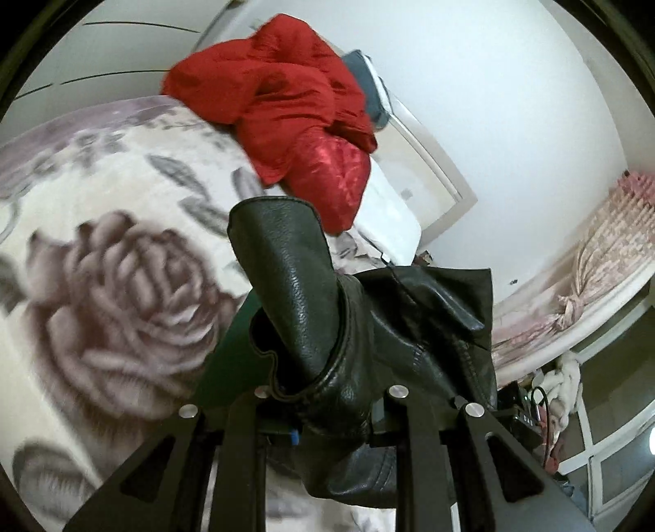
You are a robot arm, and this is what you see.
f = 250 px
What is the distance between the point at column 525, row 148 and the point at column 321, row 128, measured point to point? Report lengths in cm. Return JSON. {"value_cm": 146.6}
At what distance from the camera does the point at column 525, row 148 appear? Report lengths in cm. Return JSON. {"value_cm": 116.8}
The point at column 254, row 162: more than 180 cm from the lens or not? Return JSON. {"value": false}
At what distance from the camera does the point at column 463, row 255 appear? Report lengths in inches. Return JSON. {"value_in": 69.0}
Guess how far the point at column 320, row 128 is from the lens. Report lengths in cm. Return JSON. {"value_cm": 78.6}
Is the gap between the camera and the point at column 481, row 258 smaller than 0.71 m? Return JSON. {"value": false}
